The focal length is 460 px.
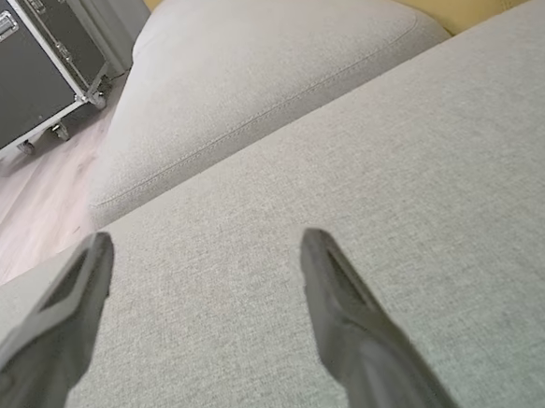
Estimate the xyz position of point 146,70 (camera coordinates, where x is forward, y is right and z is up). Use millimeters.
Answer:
(1057, -296, 316)

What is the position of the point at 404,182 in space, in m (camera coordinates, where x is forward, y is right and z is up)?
(0.283, 0.075, 0.012)

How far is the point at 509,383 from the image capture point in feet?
0.577

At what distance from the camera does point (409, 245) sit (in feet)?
0.794

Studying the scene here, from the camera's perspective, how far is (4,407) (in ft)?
0.201

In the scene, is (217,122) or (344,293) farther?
(217,122)

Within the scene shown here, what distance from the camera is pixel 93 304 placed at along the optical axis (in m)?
0.085

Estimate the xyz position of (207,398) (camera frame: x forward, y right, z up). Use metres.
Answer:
(0.216, -0.031, -0.093)

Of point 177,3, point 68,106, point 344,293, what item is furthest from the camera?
point 68,106

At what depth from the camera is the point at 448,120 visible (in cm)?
31.8

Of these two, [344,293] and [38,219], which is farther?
[38,219]

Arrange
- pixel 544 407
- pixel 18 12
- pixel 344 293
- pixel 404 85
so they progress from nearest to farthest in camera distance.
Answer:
pixel 344 293
pixel 544 407
pixel 404 85
pixel 18 12

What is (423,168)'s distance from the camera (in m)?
0.285

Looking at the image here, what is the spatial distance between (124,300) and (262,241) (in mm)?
104

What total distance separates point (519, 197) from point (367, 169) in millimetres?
92

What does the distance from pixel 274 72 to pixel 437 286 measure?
48.0cm

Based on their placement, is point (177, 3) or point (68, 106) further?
point (68, 106)

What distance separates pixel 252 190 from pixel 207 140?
283mm

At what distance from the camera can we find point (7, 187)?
2.453m

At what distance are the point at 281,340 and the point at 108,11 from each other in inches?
144.41

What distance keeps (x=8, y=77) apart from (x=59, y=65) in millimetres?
297

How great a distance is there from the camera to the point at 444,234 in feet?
0.783

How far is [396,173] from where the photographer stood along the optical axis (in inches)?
11.53
